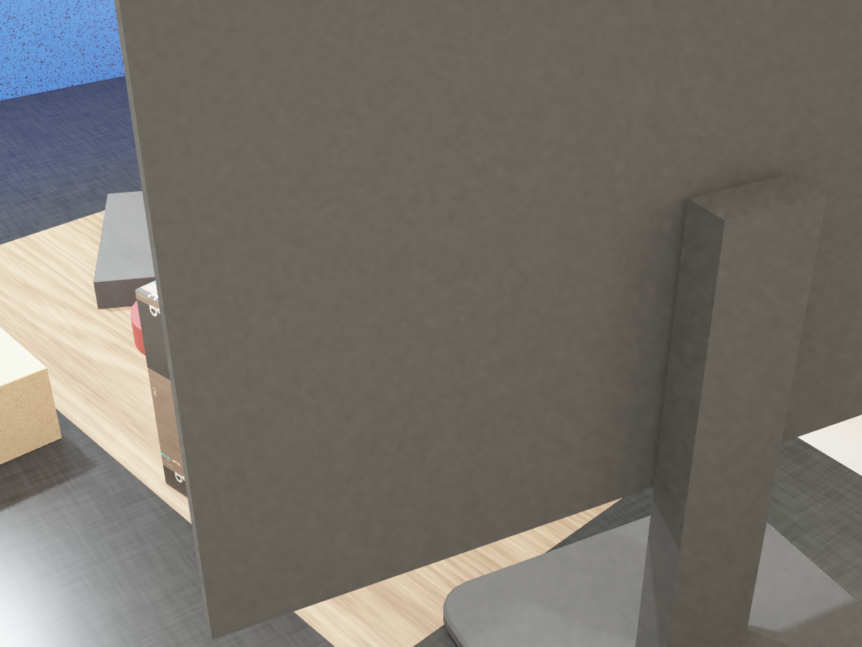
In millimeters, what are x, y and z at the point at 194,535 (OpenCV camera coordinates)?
(-96, 86, 460)

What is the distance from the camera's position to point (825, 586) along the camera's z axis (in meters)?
0.666

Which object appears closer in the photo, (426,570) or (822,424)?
(822,424)

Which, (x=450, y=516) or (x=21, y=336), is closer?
(x=450, y=516)

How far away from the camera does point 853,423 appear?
1.983 m

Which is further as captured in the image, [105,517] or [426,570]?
[105,517]

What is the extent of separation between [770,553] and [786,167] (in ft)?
0.922

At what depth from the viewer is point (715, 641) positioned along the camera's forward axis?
2.005 feet

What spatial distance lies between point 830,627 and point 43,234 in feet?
2.626

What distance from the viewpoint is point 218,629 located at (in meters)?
0.482

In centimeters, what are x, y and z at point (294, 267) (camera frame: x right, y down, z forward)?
(-5.0, -2.0, 41.8)

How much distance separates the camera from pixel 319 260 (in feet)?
1.381

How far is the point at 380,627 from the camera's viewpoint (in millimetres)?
653

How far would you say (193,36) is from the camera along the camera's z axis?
362 mm

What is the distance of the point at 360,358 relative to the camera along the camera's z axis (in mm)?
450

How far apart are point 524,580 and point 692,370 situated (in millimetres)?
214

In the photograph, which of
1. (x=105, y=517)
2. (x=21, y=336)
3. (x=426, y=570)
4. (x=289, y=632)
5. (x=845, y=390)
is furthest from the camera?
(x=21, y=336)

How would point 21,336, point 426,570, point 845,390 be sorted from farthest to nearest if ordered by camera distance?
point 21,336 > point 426,570 > point 845,390

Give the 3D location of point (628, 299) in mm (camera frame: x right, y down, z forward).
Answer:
(87, -11, 502)

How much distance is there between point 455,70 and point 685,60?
0.105m

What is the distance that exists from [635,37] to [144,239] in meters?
0.682

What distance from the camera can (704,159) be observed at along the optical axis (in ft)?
1.588

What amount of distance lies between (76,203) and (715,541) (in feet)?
2.678
